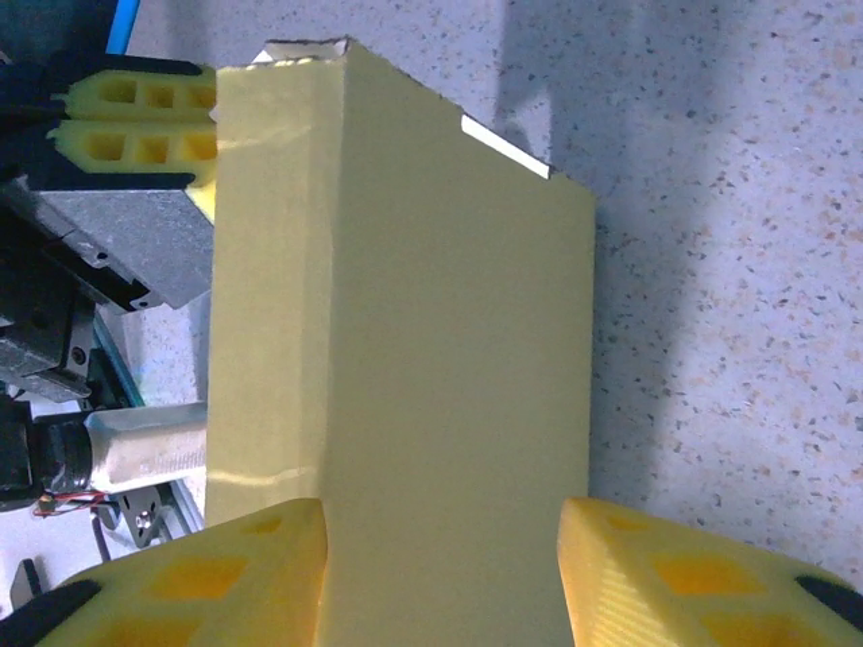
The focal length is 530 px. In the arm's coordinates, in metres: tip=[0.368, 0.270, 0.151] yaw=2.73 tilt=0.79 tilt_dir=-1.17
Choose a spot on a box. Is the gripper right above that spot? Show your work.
Box: at (402, 272)
Where the gripper would land: (652, 430)
Gap right in the picture: about -0.021 m
Gap up in the picture: about 0.049 m
Picture right, in the arm's axes = (cos(yaw), sin(yaw)) = (cos(2.73), sin(2.73)) = (-0.916, 0.400)
Picture up, in the arm's axes = (-sin(yaw), cos(yaw)) = (-0.400, -0.916)
Move = gap right * picture right + gap up * picture up = -0.021 * (-0.916, 0.400) + 0.049 * (-0.400, -0.916) = (0.000, -0.053) m
New position = tip + move = (0.368, 0.270) + (0.000, -0.053) = (0.368, 0.217) m
Length of the move = sqrt(0.000^2 + (-0.053)^2) = 0.053 m
Lined up (within 0.02 m)? 0.053 >= 0.02, so no
